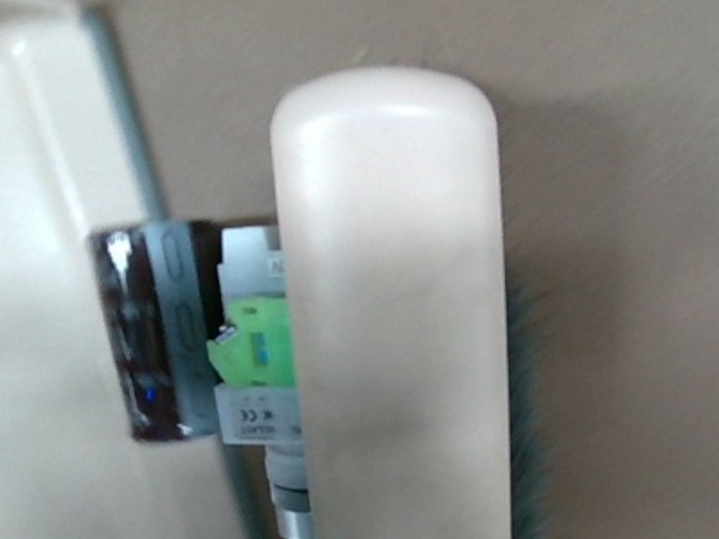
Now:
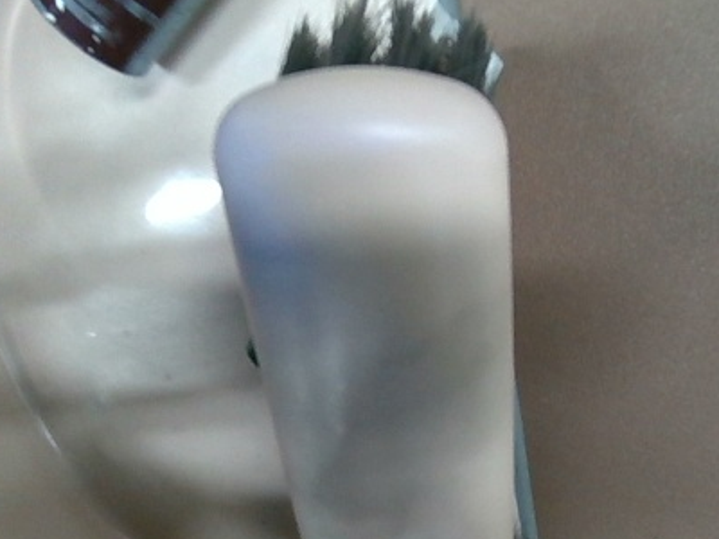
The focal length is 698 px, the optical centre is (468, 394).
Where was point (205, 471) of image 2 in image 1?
out of view
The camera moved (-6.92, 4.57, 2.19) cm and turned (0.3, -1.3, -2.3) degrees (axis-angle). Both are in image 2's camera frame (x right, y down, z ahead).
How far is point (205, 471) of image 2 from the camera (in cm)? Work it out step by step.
Same point in image 1: out of view, so can't triangulate
Depth ≈ 20.8 cm
